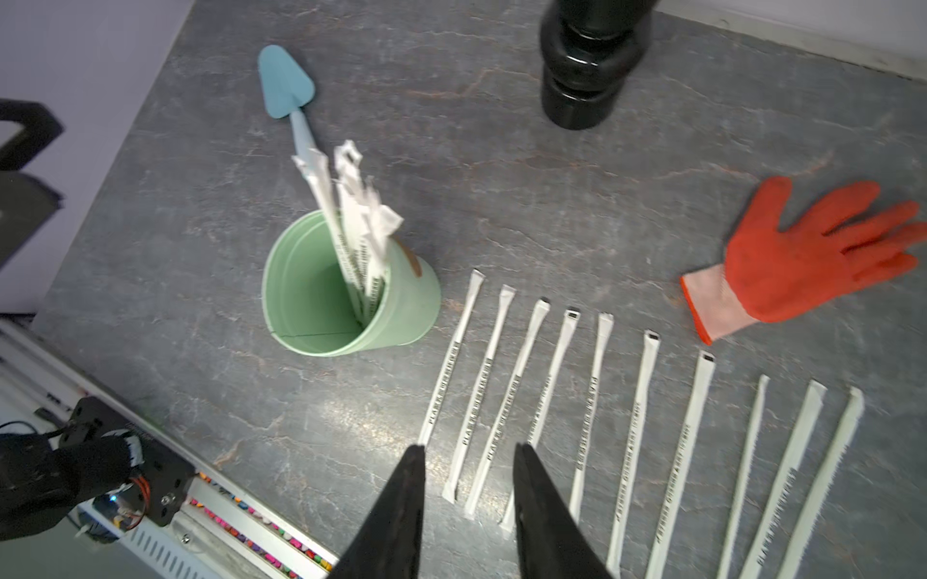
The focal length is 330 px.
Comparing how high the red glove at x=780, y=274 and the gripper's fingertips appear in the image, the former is higher.
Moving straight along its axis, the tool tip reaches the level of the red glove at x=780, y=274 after 23 cm.
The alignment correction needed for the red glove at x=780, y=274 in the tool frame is 31 cm to the right and 5 cm down.
